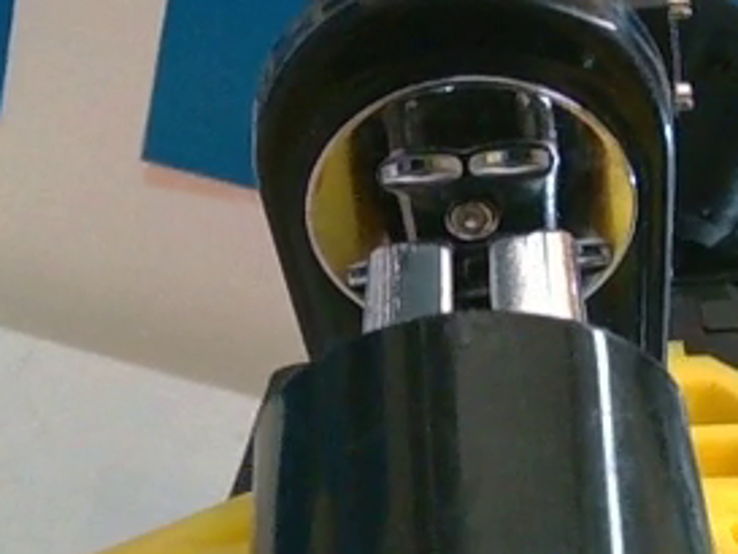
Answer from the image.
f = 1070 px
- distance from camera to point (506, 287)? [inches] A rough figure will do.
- Estimated at 3 inches.
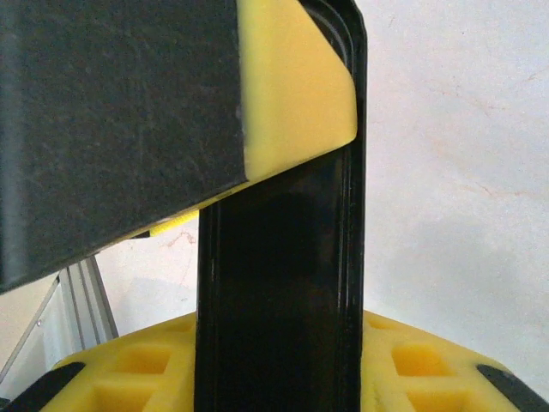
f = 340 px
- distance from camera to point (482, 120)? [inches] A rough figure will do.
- Estimated at 7 inches.
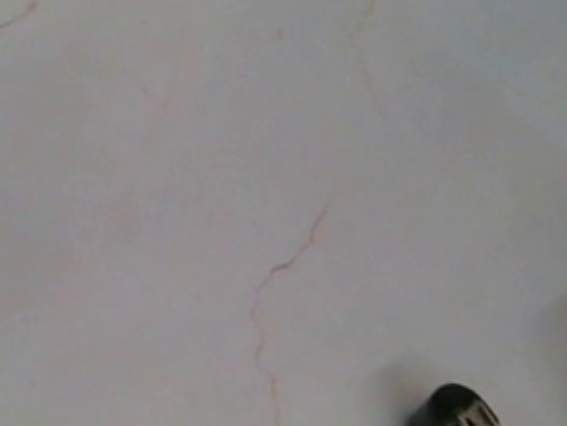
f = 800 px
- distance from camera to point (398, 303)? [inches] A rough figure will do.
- Estimated at 14 inches.
